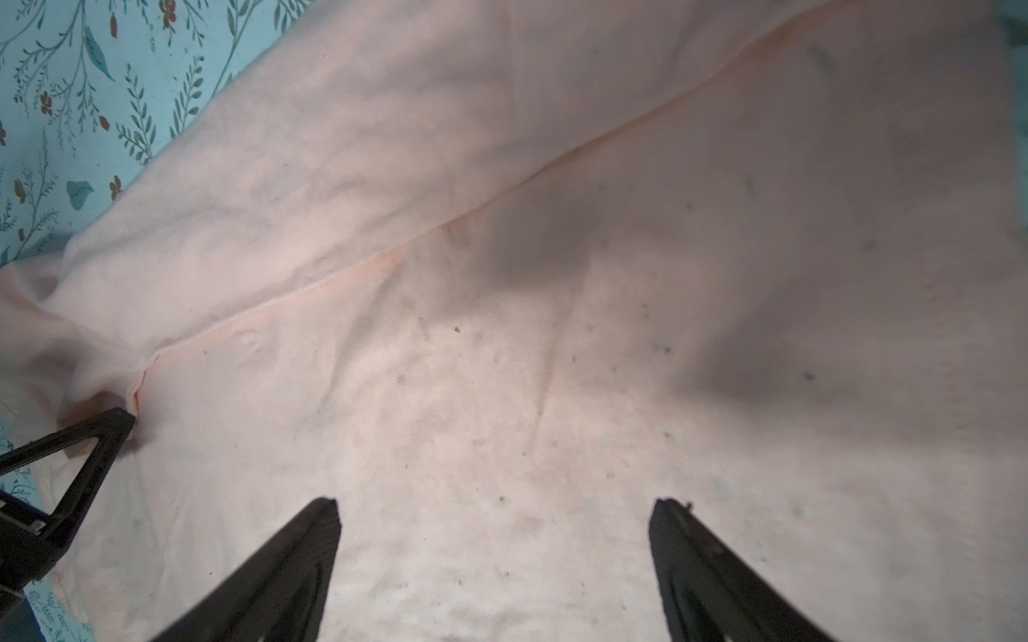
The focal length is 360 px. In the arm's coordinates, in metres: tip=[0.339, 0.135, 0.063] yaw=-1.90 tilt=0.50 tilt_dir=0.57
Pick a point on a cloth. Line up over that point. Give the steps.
Cloth: at (648, 264)
Where the gripper would land: (543, 428)
Offset right in the picture ≈ 0.034 m
Offset up in the picture ≈ 0.060 m
Picture right, in the arm's axes = (cos(yaw), sin(yaw)) = (cos(-1.90), sin(-1.90)) = (-0.323, -0.946)
Picture up, in the arm's axes = (-sin(yaw), cos(yaw)) = (0.946, -0.323)
Move = offset right × picture right + offset up × picture up = 0.034 × (-0.323, -0.946) + 0.060 × (0.946, -0.323) = (0.046, -0.052) m
New position = tip + move = (0.339, 0.135) + (0.046, -0.052) = (0.385, 0.083) m
Distance to move = √(0.046² + (-0.052)²) = 0.069 m
Lined up already (within 0.02 m)? 0.069 ≥ 0.02, so no
